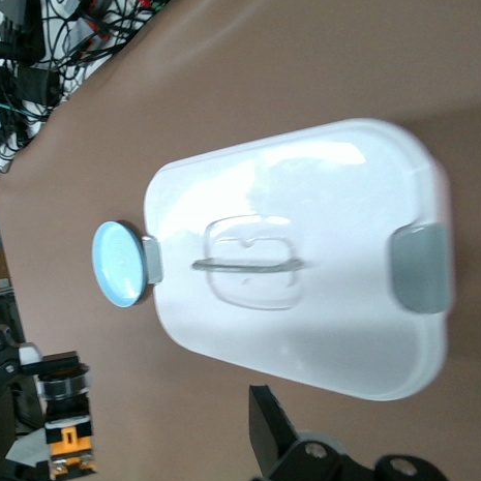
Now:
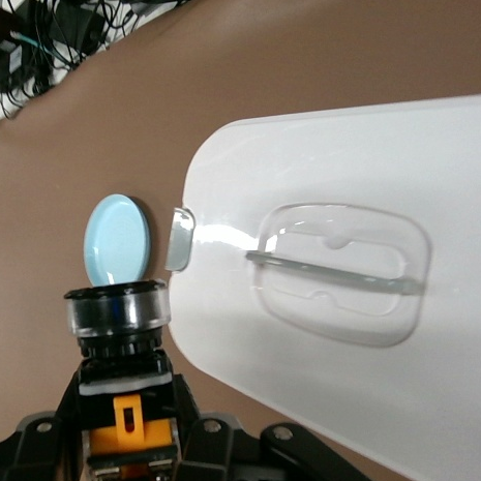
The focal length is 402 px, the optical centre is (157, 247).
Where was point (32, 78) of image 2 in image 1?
[13, 134]
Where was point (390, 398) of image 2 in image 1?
[303, 340]
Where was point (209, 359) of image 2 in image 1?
[194, 341]
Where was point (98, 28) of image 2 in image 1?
[56, 83]
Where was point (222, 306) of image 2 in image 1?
[193, 302]
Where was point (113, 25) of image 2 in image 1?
[67, 77]
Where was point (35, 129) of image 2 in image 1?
[28, 178]
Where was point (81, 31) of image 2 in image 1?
[42, 89]
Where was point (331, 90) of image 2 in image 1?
[242, 108]
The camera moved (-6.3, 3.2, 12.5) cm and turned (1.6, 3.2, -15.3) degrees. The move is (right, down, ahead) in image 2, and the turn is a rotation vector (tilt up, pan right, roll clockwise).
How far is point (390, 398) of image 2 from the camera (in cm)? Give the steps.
Match in image 1: (303, 340)
Lens distortion: small
Corrected for the turn = (303, 340) rotated by (-1.6, -3.2, 15.3) degrees = (249, 382)
Shift in x = 249 - 390 = -141 px
Pixels from centre = 249 - 157 = 92 px
Depth = (focal length * move right - pixels from centre * move ahead) / shift = (402 * (-6.3) - 92 * 12.5) / (-141) = (-2532.6 - 1150) / (-141) = -3682.6 / (-141) = 26.1 cm
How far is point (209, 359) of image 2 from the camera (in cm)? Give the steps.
Match in image 1: (194, 341)
Lens distortion: small
Corrected for the turn = (194, 341) rotated by (-1.6, -3.2, 15.3) degrees = (144, 356)
Shift in x = 144 - 209 = -65 px
Pixels from centre = 144 - 157 = -13 px
Depth = (focal length * move right - pixels from centre * move ahead) / shift = (402 * (-6.3) - (-13) * 12.5) / (-65) = (-2532.6 - (-162.5)) / (-65) = -2370.1 / (-65) = 36.5 cm
